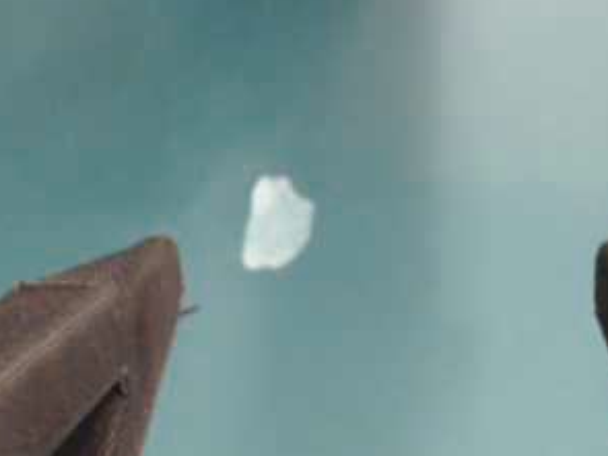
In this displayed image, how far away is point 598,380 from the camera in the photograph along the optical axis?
25.1cm

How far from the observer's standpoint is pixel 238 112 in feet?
0.857

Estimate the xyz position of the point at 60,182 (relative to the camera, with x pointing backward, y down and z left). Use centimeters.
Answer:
(-25.6, -0.9, 4.6)

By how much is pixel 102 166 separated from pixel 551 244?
8.9cm

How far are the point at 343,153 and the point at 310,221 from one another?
1.6 cm

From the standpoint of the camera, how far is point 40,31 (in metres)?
0.263

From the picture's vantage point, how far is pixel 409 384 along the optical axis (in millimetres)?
249

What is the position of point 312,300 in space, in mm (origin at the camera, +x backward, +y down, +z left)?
(-252, 14, -2)

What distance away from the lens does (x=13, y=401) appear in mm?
102

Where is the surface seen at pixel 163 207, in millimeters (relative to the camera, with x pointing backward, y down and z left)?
(-255, -4, 27)

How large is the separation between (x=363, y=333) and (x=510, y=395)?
3.0 centimetres

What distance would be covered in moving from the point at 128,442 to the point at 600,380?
5.22 inches

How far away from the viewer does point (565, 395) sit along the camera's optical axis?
0.818ft

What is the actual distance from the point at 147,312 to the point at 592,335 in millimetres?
133

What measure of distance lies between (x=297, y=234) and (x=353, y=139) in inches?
0.89

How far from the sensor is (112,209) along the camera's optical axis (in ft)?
0.835

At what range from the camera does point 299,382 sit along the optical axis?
0.813ft

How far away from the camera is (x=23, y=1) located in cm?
26.5
